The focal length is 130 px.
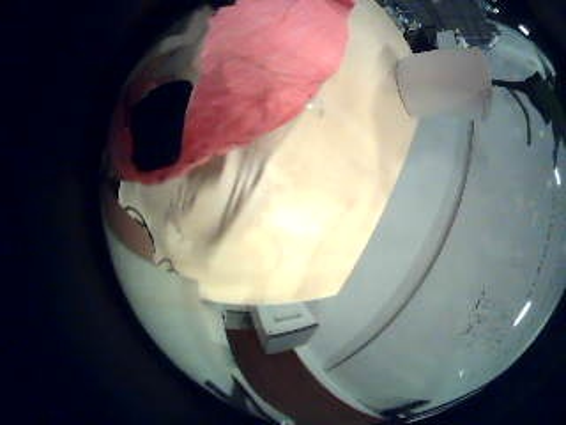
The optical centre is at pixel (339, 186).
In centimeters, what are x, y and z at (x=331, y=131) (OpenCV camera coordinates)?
(-1.1, -8.1, 18.6)

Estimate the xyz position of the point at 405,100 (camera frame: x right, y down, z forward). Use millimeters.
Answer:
(159, -208, 260)

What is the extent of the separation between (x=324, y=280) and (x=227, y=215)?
24.8 centimetres

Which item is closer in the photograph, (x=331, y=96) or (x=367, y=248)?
(x=331, y=96)

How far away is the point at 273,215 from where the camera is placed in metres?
0.164

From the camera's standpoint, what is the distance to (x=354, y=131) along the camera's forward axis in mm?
212

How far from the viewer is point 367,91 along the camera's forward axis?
0.672 ft

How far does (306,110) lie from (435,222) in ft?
2.436

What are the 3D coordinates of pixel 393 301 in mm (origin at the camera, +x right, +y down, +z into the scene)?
(298, 630, 548)

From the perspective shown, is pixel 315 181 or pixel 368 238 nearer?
pixel 315 181

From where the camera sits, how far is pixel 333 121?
18.3 cm

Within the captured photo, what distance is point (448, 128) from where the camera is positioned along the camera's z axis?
64.5cm

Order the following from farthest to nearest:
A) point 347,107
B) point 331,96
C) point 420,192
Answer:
point 420,192, point 347,107, point 331,96

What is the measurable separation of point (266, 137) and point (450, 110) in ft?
1.151

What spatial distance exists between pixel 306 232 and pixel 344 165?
125 millimetres

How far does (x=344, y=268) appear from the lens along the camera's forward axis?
0.296 m

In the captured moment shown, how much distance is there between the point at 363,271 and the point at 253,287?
2.354 feet

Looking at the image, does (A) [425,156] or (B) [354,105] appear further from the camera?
(A) [425,156]

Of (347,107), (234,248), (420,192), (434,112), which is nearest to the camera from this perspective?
(234,248)

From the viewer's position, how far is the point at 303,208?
19.0 centimetres

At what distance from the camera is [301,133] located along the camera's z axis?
16.0 cm

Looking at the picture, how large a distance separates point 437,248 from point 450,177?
38.0cm

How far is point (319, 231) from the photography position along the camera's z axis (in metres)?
0.219
